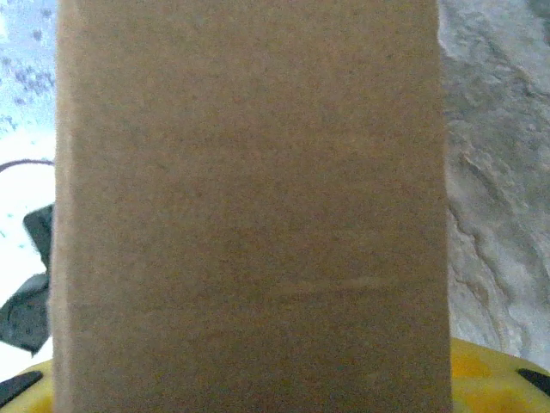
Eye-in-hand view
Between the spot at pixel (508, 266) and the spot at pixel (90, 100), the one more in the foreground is the spot at pixel (90, 100).
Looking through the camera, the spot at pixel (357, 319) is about 5.4 cm away.
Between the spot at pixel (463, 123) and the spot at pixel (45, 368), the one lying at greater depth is the spot at pixel (463, 123).
